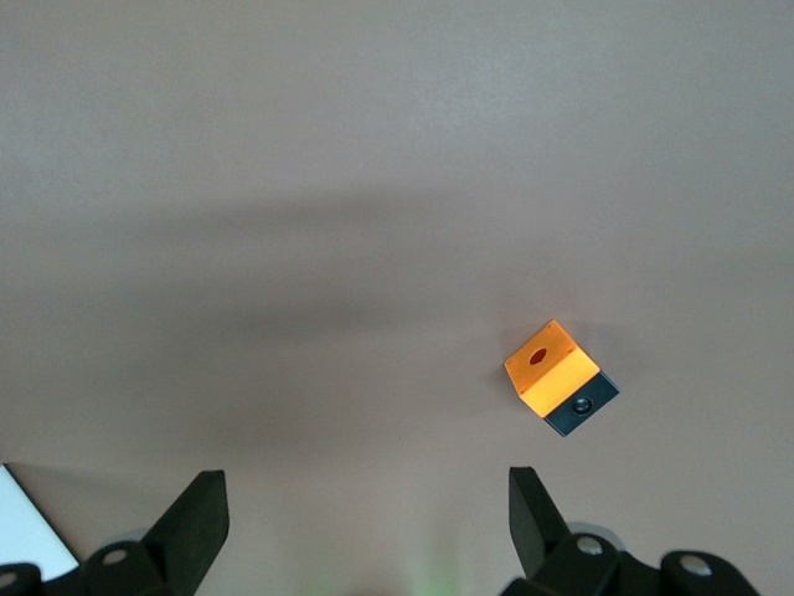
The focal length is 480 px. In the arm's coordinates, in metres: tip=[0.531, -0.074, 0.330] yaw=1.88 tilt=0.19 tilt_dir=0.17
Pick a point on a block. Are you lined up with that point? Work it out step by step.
Block: at (552, 366)
Where the gripper would land: (394, 260)
Offset right in the picture ≈ 0.146 m
Offset up in the picture ≈ -0.085 m
Picture right, in the arm's axes = (cos(yaw), sin(yaw)) = (cos(1.88), sin(1.88)) = (-0.304, 0.953)
Picture up, in the arm's axes = (-sin(yaw), cos(yaw)) = (-0.953, -0.304)
Move = offset right * picture right + offset up * picture up = 0.146 * (-0.304, 0.953) + (-0.085) * (-0.953, -0.304) = (0.037, 0.165) m
New position = tip + move = (0.531, -0.074) + (0.037, 0.165) = (0.568, 0.091) m
Distance to move = sqrt(0.037^2 + 0.165^2) = 0.169 m
Lined up (within 0.02 m)? 0.169 >= 0.02, so no
